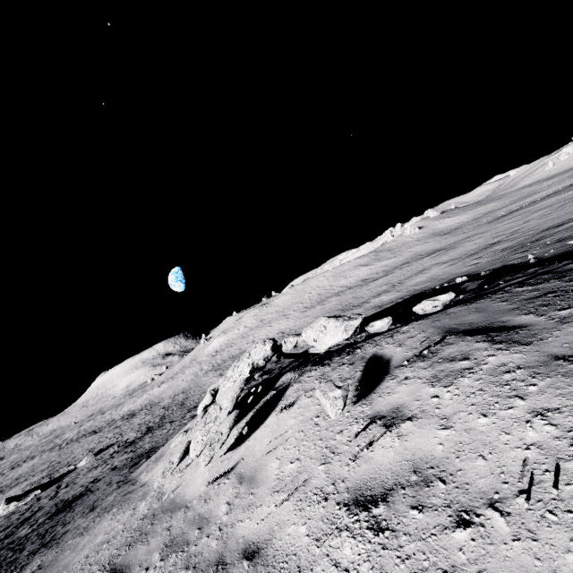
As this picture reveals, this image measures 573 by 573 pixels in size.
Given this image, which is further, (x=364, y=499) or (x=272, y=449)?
(x=272, y=449)

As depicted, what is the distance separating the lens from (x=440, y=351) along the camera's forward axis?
4.16 metres

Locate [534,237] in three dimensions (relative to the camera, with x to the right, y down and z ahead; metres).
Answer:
(24.00, -4.71, 27.67)

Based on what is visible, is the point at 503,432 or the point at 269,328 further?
the point at 269,328

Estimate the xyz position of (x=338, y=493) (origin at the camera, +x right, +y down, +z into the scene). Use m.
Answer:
(0.54, 2.14, 2.96)

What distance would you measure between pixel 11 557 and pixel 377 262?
7057cm

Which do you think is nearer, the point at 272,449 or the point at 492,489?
the point at 492,489

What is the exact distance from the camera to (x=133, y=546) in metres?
4.23

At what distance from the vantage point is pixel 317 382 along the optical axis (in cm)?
588

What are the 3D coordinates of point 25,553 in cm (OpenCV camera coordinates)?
(-673, 689, 739)

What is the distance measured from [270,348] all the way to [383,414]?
3.52 meters

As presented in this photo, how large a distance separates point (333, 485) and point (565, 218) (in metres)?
39.5

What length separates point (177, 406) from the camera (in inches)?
1474

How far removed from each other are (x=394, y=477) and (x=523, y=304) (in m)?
3.50

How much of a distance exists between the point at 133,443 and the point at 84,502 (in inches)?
771

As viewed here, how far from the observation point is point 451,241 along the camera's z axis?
53906 mm

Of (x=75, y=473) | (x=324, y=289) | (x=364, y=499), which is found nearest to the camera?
(x=364, y=499)

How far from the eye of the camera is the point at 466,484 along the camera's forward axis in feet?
7.43

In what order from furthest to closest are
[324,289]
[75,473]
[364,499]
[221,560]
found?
[324,289] → [75,473] → [221,560] → [364,499]

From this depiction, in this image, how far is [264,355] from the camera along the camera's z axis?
681 cm

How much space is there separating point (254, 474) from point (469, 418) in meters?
3.07

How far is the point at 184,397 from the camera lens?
41.7 m

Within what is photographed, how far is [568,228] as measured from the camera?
24.2 metres
